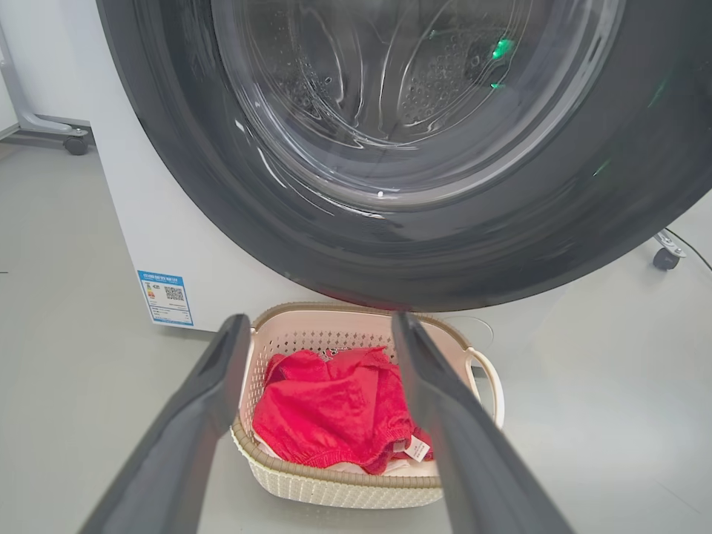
Which of pixel (x=76, y=151) and the machine near (x=151, y=222) is the camera farther from?
Answer:
Pixel (x=76, y=151) is deeper.
how far away is pixel (x=599, y=487) from the camera in this shot
Answer:
It's about 540 mm away.
dist pixel (x=1, y=322) to the machine near (x=151, y=222)?
Answer:
I'd say 283 mm.
how far away is pixel (x=607, y=440) from the camera in this shot
Answer:
I'd say 602 mm.
need distance pixel (x=68, y=401) to pixel (x=607, y=440)
Answer:
772 mm or so.
